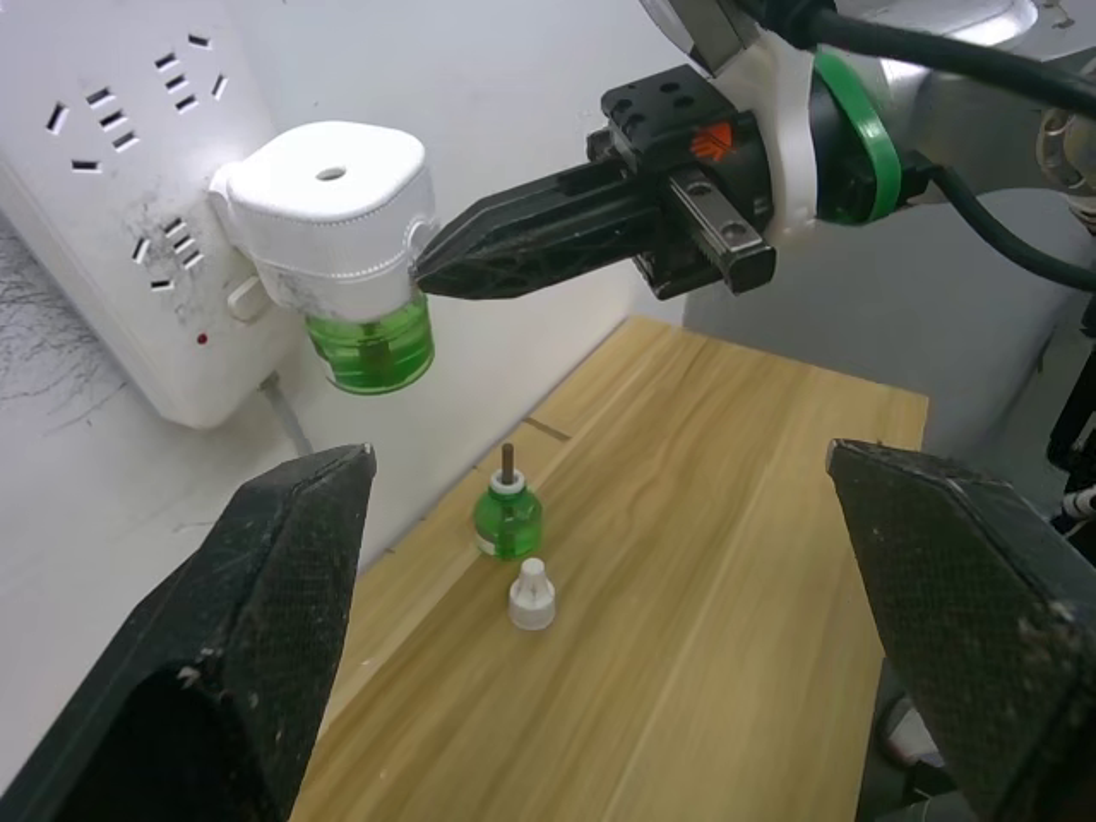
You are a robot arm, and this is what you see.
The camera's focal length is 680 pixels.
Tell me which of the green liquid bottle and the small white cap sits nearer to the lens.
Should be the green liquid bottle.

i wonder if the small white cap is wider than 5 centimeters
no

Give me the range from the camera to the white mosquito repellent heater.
Close to 19.7 centimeters.

